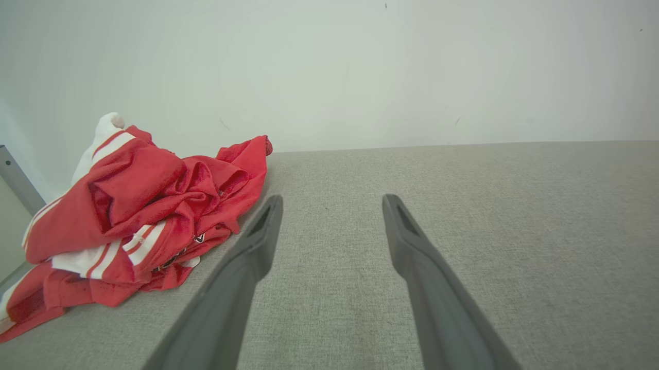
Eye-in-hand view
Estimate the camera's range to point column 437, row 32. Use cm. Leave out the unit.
48.3
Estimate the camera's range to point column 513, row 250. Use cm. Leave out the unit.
21.1
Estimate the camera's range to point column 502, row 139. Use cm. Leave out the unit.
58.0
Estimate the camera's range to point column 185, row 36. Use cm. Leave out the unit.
50.1
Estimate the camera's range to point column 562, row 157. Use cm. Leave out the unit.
35.2
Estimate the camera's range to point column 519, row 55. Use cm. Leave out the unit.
49.4
